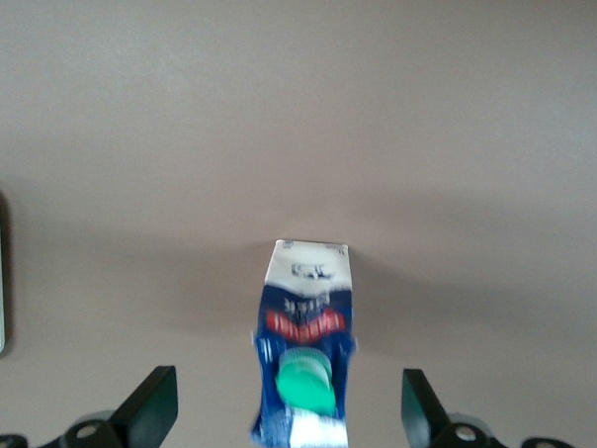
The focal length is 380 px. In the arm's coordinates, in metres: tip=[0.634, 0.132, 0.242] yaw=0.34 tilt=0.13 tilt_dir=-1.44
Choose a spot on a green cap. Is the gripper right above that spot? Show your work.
Green cap: at (304, 384)
Spot straight below the gripper: (310, 249)
Gap right in the picture: about 0.003 m
Gap up in the picture: about -0.032 m
Picture right, in the arm's axes = (cos(yaw), sin(yaw)) = (cos(0.34), sin(0.34)) = (0.943, 0.333)
Picture up, in the arm's axes = (-sin(yaw), cos(yaw)) = (-0.333, 0.943)
Move = gap right * picture right + gap up * picture up = 0.003 * (0.943, 0.333) + (-0.032) * (-0.333, 0.943) = (0.013, -0.029) m
Goal = tip + move = (0.634, 0.132) + (0.013, -0.029) = (0.647, 0.103) m
Distance to move = sqrt(0.013^2 + (-0.029)^2) = 0.032 m
Lined up (within 0.02 m)? 0.032 >= 0.02, so no
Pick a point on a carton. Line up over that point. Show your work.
Carton: at (301, 337)
Spot straight below the gripper: (310, 249)
Gap right in the picture: about 0.000 m
Gap up in the picture: about -0.016 m
Picture right, in the arm's axes = (cos(yaw), sin(yaw)) = (cos(0.34), sin(0.34)) = (0.943, 0.333)
Picture up, in the arm's axes = (-sin(yaw), cos(yaw)) = (-0.333, 0.943)
Move = gap right * picture right + gap up * picture up = 0.000 * (0.943, 0.333) + (-0.016) * (-0.333, 0.943) = (0.005, -0.015) m
Goal = tip + move = (0.634, 0.132) + (0.005, -0.015) = (0.639, 0.117) m
Distance to move = sqrt(0.005^2 + (-0.015)^2) = 0.016 m
Already lined up (within 0.02 m)? 0.016 < 0.02, so yes
